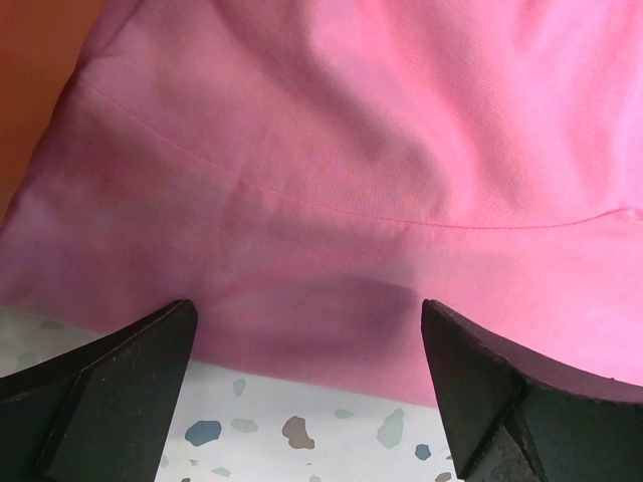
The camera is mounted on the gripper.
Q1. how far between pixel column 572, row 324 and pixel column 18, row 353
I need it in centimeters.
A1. around 23.1 centimeters

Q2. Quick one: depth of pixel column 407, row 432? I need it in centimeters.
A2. around 18.1 centimeters

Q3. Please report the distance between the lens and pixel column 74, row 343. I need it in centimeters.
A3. around 14.9 centimeters

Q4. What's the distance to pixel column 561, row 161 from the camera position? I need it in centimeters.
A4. around 15.7 centimeters

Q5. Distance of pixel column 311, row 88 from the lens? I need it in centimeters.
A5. around 13.8 centimeters

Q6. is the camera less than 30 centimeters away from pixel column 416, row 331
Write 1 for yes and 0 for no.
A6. 1

